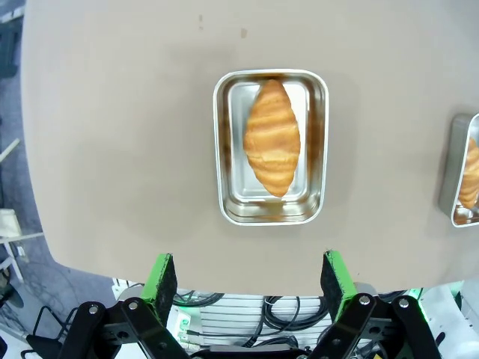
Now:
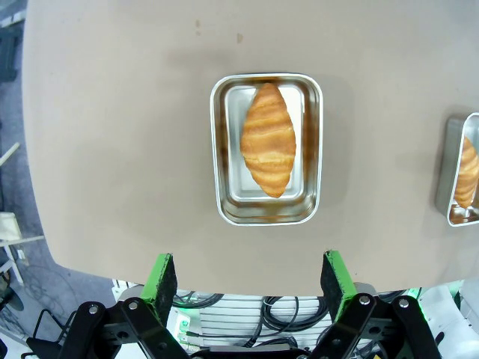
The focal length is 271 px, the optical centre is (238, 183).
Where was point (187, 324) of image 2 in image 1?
[187, 323]
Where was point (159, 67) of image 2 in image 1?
[160, 63]
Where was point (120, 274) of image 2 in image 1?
[120, 273]
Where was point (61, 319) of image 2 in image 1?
[61, 316]
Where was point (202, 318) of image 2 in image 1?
[202, 316]
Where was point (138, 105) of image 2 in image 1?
[139, 101]
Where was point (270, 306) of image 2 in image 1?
[271, 305]
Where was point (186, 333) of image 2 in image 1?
[187, 331]
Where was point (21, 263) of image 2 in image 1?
[21, 260]
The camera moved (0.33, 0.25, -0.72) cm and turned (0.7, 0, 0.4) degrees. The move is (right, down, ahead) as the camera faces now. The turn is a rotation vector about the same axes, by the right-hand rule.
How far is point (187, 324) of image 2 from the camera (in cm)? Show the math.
In image 1: (187, 323)
Lens distortion: too large to triangulate
Depth by eye ≈ 65.0 cm
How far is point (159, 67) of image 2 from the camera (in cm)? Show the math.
In image 1: (160, 63)
Lens distortion: too large to triangulate
Depth by eye ≈ 32.9 cm
